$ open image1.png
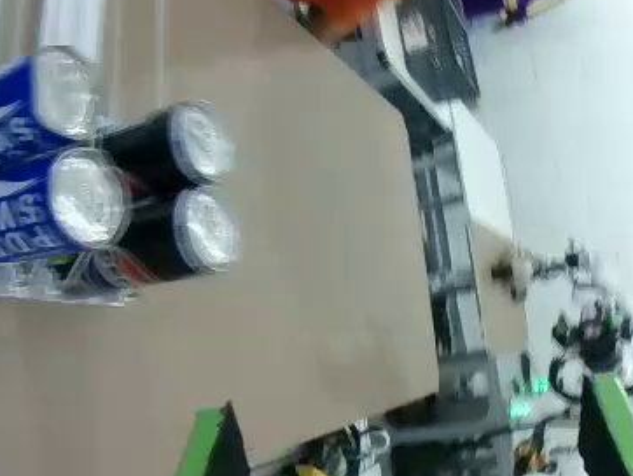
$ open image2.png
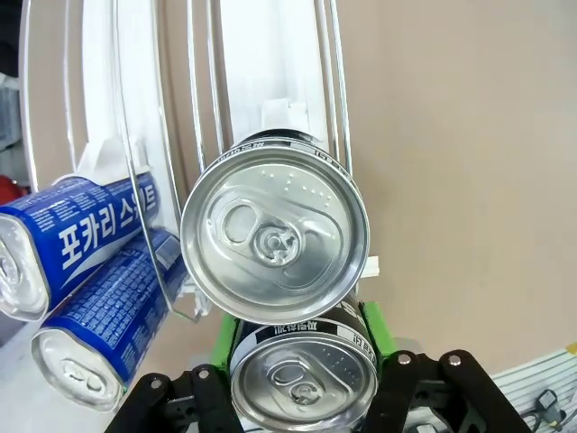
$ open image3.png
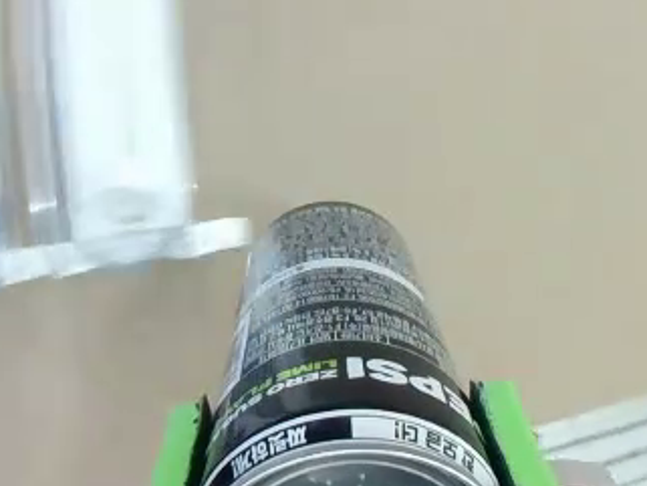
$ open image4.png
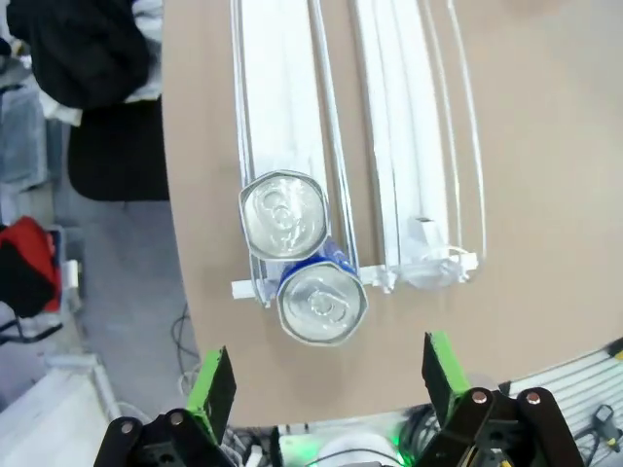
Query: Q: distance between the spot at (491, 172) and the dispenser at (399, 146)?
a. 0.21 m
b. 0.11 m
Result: b
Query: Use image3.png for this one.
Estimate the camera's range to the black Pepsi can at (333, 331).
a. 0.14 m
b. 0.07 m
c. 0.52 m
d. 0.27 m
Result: a
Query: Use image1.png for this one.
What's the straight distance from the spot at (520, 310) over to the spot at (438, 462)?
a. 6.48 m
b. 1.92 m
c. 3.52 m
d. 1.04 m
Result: d
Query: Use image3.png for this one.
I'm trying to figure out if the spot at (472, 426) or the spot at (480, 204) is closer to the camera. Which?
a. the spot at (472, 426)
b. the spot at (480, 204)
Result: a
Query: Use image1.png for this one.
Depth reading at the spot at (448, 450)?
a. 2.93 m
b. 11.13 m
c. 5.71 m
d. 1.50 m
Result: a
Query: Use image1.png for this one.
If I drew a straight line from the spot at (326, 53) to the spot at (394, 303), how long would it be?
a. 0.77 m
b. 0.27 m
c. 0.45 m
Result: c
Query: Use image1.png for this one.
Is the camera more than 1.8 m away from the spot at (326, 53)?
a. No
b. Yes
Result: a
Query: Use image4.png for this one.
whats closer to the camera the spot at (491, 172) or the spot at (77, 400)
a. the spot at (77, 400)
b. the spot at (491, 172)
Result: b
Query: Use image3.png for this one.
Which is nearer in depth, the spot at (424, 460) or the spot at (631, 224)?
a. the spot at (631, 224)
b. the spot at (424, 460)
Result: b
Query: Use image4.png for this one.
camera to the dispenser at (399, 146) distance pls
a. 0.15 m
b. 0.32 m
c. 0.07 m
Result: b
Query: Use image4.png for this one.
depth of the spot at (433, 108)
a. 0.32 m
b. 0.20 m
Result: a
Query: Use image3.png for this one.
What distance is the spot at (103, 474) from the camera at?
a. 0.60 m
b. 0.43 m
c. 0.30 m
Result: b
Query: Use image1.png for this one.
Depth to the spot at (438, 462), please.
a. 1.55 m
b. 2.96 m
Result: b
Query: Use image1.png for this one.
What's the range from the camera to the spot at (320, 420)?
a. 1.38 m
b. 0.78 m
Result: b
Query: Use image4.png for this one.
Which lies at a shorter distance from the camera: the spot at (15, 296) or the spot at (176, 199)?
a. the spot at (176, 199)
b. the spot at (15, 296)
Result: a
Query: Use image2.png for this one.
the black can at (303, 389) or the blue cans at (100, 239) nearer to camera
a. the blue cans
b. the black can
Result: b
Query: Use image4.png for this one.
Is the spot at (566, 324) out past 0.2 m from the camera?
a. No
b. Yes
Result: b
